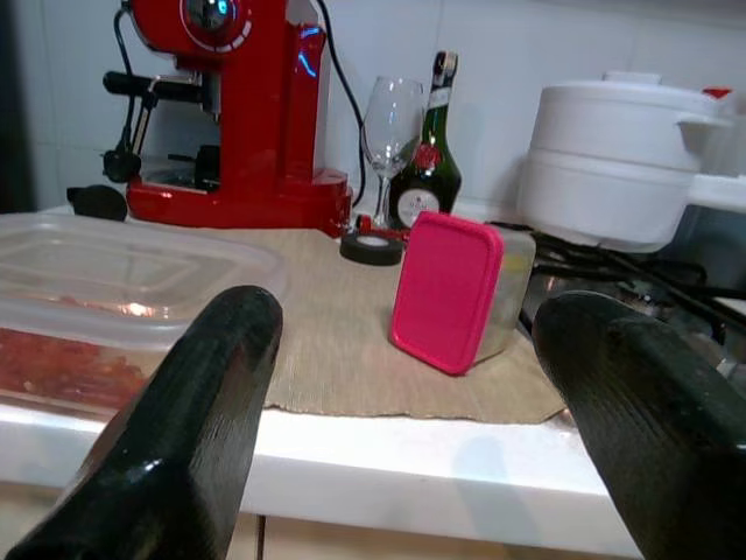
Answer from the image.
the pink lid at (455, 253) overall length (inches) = 3.7
